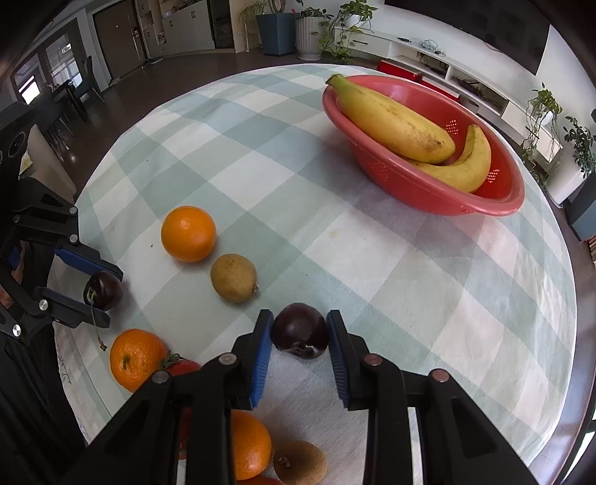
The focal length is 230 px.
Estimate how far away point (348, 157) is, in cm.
19.0
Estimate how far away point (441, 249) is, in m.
0.148
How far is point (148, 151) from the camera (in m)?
0.206
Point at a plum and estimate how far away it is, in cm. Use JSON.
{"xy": [300, 330], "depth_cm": 10.4}
